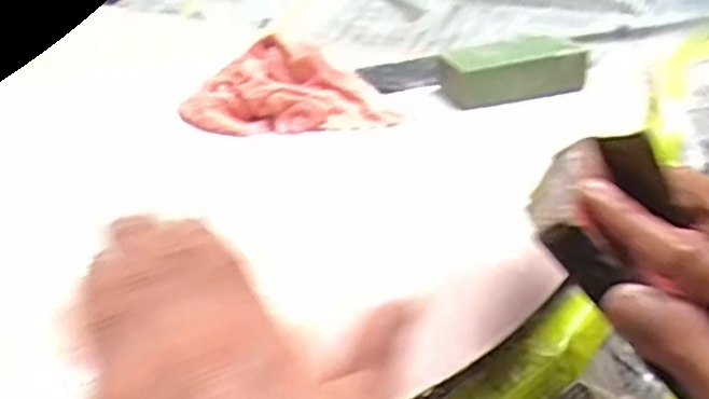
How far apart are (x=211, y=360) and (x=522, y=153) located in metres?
0.36

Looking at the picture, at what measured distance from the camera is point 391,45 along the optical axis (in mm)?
779

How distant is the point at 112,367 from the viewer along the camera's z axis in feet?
0.85

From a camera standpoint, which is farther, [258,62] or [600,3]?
[600,3]

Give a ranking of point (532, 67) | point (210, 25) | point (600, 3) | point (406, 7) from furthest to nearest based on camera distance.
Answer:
1. point (210, 25)
2. point (406, 7)
3. point (600, 3)
4. point (532, 67)

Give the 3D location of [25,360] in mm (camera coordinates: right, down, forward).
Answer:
(-121, 59, 265)

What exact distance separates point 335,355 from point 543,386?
0.13 metres

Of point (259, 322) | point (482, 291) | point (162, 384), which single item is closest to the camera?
point (162, 384)

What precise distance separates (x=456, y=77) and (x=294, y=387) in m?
0.29

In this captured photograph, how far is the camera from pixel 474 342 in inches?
13.51

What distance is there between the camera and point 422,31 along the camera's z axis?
0.76 metres

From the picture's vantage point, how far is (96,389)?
256 mm

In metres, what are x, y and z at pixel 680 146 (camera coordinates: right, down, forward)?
(0.216, -0.035, 0.479)

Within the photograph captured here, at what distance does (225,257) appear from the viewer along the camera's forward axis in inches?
11.77

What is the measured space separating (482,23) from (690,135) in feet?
0.92

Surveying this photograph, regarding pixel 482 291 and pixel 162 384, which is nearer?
pixel 162 384

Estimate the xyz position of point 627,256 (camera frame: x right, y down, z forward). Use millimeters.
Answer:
(107, 22, 282)

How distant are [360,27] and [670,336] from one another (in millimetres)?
615

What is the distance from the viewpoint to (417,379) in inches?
12.32

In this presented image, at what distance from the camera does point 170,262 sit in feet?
0.96

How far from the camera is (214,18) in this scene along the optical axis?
1001 mm

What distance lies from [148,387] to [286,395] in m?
0.05

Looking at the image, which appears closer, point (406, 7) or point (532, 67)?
point (532, 67)
